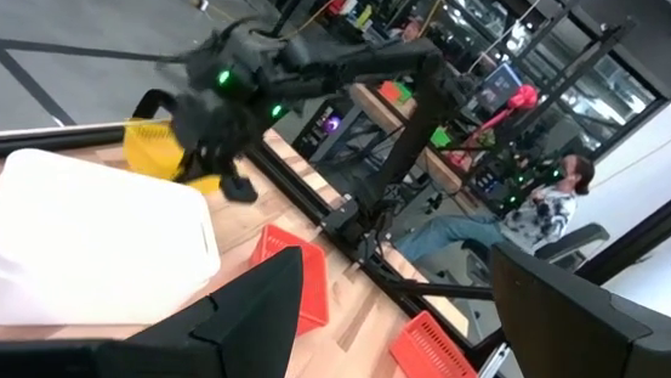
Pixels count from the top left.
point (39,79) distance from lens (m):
1.84
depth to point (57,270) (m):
0.33
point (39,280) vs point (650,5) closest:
point (39,280)
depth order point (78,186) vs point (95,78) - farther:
point (95,78)
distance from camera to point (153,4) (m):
3.22
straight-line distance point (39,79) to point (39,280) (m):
1.94
